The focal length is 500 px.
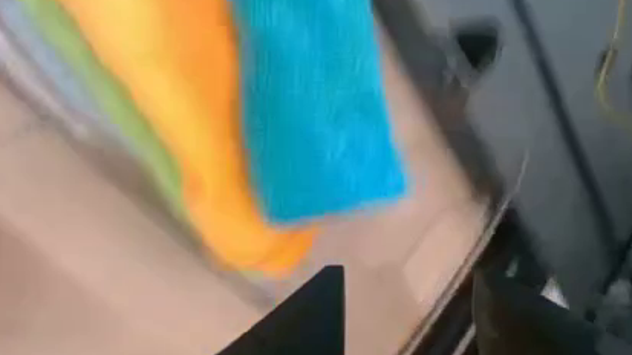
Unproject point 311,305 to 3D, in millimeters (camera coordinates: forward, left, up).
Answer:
(83, 1, -21)

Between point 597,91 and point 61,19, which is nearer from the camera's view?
point 61,19

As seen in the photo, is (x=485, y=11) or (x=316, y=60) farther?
(x=485, y=11)

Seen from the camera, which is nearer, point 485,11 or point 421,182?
point 421,182

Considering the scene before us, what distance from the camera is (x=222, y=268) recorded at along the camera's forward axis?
29.7 cm

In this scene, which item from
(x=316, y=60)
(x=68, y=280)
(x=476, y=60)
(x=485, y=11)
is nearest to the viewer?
(x=316, y=60)

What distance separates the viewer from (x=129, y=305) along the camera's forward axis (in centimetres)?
27.0

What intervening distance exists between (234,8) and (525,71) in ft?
5.860

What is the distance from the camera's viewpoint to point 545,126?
1.861 m

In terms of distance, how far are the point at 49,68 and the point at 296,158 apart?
135 millimetres

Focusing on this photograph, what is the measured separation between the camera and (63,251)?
0.252 m

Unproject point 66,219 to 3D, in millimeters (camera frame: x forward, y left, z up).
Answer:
(253, 118, -21)

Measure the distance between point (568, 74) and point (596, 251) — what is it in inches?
34.20

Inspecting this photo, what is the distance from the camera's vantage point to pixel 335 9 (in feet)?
0.644

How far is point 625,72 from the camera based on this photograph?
2154 mm

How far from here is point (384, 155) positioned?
0.200 meters

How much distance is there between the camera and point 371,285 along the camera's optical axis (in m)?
0.359

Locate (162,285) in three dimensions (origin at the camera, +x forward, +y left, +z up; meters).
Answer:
(0.279, 0.082, -0.059)

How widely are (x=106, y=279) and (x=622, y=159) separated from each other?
8.164ft

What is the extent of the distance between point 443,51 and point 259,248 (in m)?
0.235

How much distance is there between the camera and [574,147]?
198.0 cm

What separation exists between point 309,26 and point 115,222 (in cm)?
14.6

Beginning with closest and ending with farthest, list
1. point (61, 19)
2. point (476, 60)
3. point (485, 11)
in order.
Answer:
point (61, 19), point (476, 60), point (485, 11)
